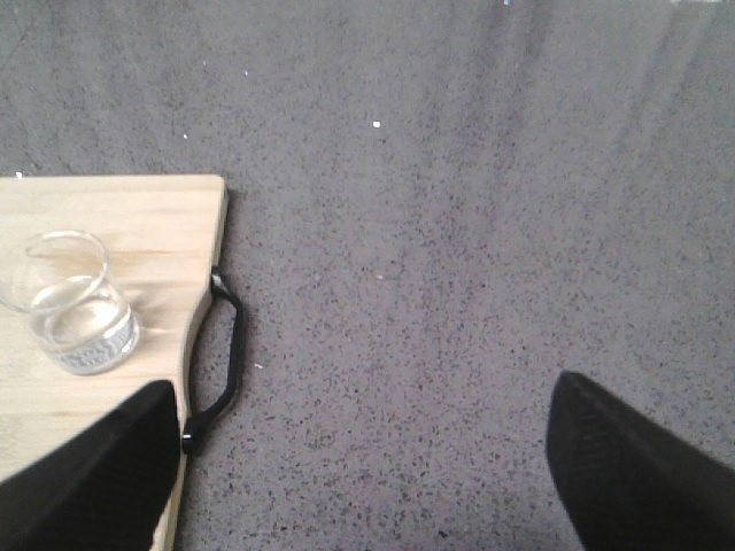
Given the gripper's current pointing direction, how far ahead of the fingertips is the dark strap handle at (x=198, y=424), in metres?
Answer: Roughly 0.14 metres.
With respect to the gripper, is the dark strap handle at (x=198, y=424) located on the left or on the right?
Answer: Left.
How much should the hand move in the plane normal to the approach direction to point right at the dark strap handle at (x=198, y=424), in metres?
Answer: Left 0.08 metres; down 0.10 metres.
